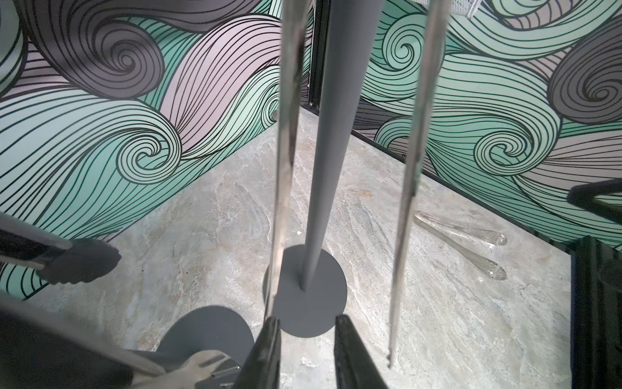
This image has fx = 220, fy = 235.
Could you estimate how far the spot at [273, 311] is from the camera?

Approximately 34.6 cm.

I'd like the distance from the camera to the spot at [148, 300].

The camera is 34.3 cm from the spot at [148, 300].

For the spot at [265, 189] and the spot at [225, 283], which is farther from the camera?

I'd go with the spot at [265, 189].

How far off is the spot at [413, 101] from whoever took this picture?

53.1 cm.

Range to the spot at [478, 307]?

36.9 cm from the camera.

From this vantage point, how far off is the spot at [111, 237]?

The depth is 40.2 cm.

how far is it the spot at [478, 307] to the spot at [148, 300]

Straight line: 54.3 cm.

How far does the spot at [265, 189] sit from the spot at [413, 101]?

Roughly 40.8 cm.

